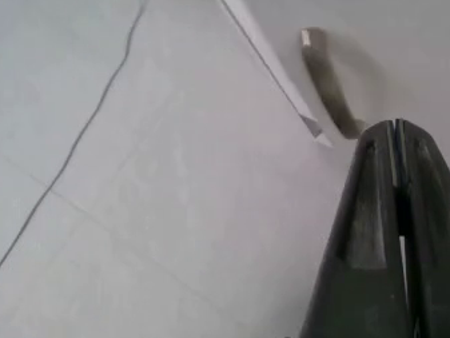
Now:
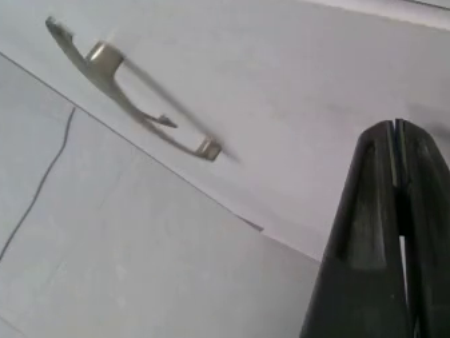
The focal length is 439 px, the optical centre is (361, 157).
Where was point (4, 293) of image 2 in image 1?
[75, 185]
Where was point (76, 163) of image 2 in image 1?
[140, 74]
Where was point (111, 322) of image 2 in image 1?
[174, 213]
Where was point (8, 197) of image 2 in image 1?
[77, 101]
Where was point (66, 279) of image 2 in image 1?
[132, 175]
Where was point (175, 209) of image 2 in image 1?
[235, 117]
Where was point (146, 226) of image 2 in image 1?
[207, 131]
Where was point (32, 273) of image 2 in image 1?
[101, 168]
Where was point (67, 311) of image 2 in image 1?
[133, 202]
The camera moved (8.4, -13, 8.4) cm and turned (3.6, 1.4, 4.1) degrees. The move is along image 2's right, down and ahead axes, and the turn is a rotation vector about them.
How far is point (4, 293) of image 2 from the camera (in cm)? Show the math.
Same point in image 1: (75, 185)
Lens distortion: small
Corrected for the turn = (75, 185) rotated by (-3.6, -1.4, -4.1) degrees = (61, 235)
Disparity in y = 235 − 293 = -58 px
Pixels from centre = 235 − 157 = 78 px
Depth = (focal length × move down − pixels from centre × move ahead) ÷ disparity = (439 × (-13) − 78 × 8.4) ÷ (-58) = (-5707 − 655.2) ÷ (-58) = -6362.2 ÷ (-58) = 109.7 cm
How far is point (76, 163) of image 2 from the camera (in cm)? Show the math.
Same point in image 1: (140, 74)
Lens distortion: small
Corrected for the turn = (140, 74) rotated by (-3.6, -1.4, -4.1) degrees = (124, 118)
Disparity in x = 124 − 76 = 48 px
Pixels from centre = 124 − 361 = -237 px
Depth = (focal length × move right − pixels from centre × move ahead) ÷ disparity = (439 × 8.4 − (-237) × 8.4) ÷ 48 = (3687.6 − (-1990.8)) ÷ 48 = 5678.4 ÷ 48 = 118.3 cm
